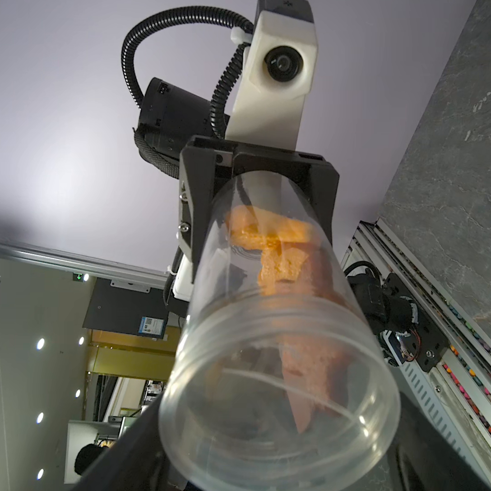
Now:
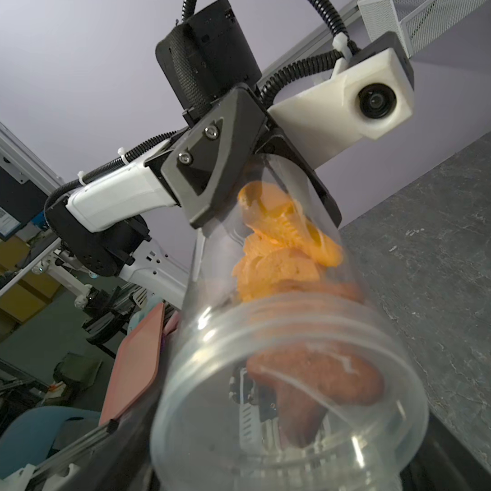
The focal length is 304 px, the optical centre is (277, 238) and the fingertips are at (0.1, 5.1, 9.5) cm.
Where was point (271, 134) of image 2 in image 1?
[234, 155]
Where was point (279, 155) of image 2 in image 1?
[249, 170]
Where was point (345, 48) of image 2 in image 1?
[246, 37]
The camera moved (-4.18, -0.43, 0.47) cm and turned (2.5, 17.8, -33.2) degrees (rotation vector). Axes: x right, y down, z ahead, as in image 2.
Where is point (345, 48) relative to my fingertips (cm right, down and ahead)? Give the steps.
Match in image 1: (246, 37)
Lens distortion: small, but non-square pixels can throw off triangulation
Depth ≈ 18.9 cm
Right of the camera ≈ 4.2 cm
Down from the camera ≈ -11.0 cm
Offset = (right, down, depth) - fingertips = (4.2, -11.0, 18.9) - (0.1, 5.1, 9.5) = (4.1, -16.1, 9.4) cm
Would closing now pinch that exact spot? no
